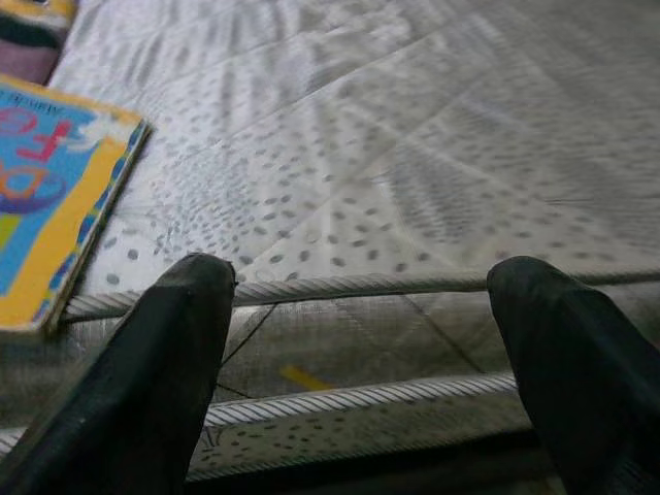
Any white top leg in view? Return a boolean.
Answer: false
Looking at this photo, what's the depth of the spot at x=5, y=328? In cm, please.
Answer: 18.1
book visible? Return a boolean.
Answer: true
